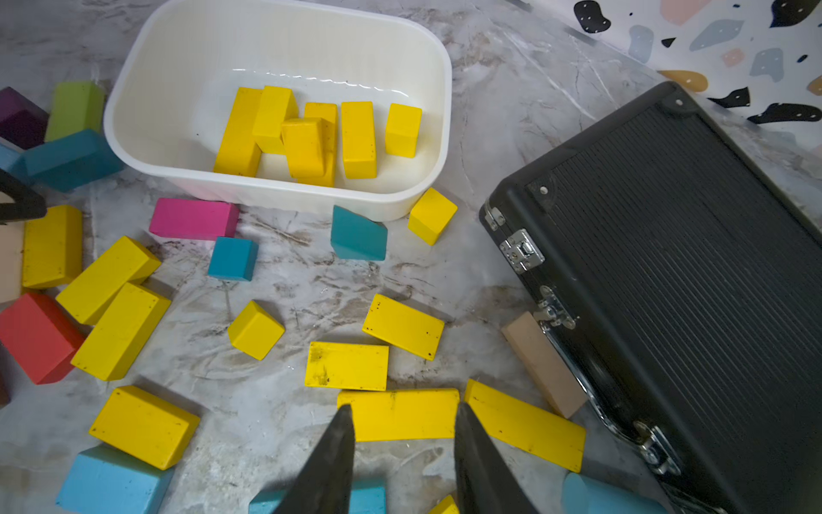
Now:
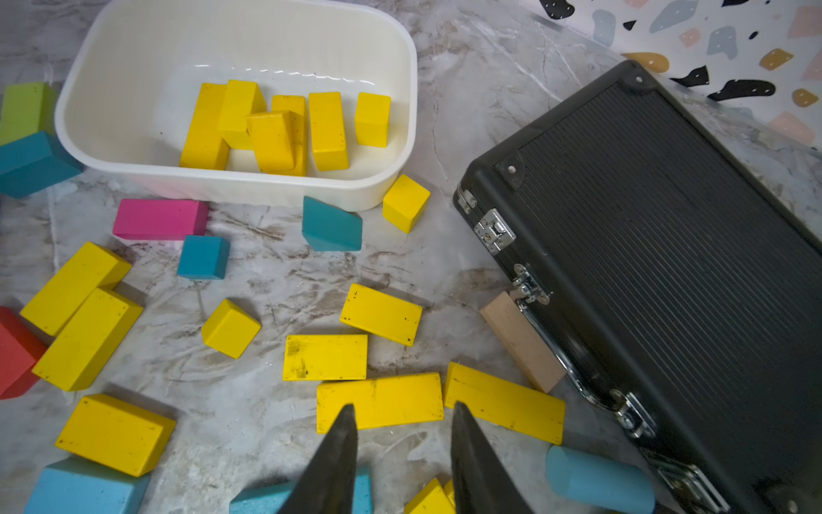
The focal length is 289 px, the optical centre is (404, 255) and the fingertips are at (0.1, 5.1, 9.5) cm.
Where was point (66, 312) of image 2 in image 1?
[98, 302]
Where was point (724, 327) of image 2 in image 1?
[760, 367]
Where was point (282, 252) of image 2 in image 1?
[308, 258]
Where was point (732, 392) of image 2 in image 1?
[766, 435]
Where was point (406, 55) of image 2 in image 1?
[440, 67]
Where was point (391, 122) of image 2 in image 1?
[421, 134]
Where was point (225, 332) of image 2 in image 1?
[251, 335]
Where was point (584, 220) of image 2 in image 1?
[616, 246]
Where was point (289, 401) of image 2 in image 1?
[309, 406]
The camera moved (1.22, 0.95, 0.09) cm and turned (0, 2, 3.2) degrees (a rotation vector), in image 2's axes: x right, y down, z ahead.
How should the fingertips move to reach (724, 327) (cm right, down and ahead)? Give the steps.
Match in image 1: (760, 367)
Lens distortion: small
Corrected for the turn = (760, 367) rotated by (0, -2, -3.2) degrees = (741, 343)
Shift in x = 741 - 724 = 17 px
Pixels from centre = 741 - 404 = 337 px
Depth = (focal length * move right - pixels from centre * move ahead) / shift = (289 * 1.22 - 337 * 0.09) / 17 = (352.58 - 30.33) / 17 = 322.25 / 17 = 19.0 cm
Right of the camera: about 21.1 cm
Down from the camera: about 4.5 cm
From the fingertips = (right, down, depth) - fingertips = (21.1, 4.5, 19.0) - (0.1, 5.1, 9.5) = (21.0, -0.6, 9.5) cm
Between the fingers? no
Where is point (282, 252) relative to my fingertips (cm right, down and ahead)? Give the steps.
Match in image 1: (308, 258)
Lens distortion: small
Corrected for the turn = (308, 258) rotated by (0, -2, -3.2) degrees = (297, 264)
Shift in x = 297 - 282 = 15 px
Pixels from centre = 297 - 404 = -107 px
Depth = (focal length * move right - pixels from centre * move ahead) / shift = (289 * 1.22 - (-107) * 0.09) / 15 = (352.58 - (-9.63)) / 15 = 362.21 / 15 = 24.1 cm
Right of the camera = (x - centre x) * depth / focal length = (282 - 404) * 24.1 / 289 = -10.2 cm
Down from the camera = (y - centre y) * depth / focal length = (252 - 255) * 24.1 / 289 = -0.3 cm
From the fingertips = (right, down, depth) - fingertips = (-10.2, -0.3, 24.1) - (0.1, 5.1, 9.5) = (-10.3, -5.4, 14.6) cm
Between the fingers? no
